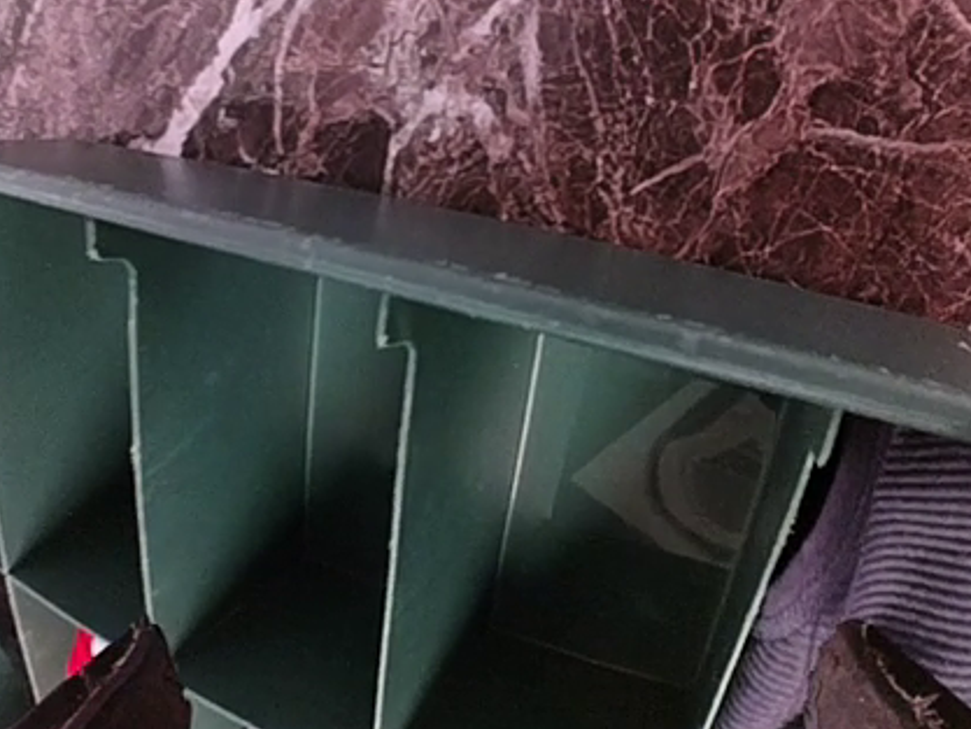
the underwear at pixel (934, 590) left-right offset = 0.066 meters right
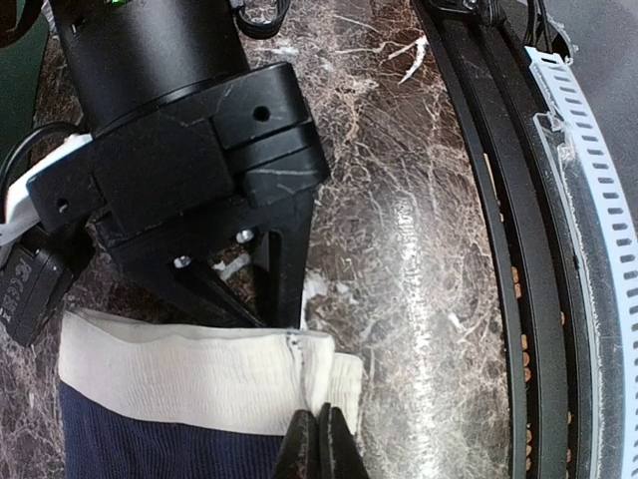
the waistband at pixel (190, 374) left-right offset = 0.052 meters left
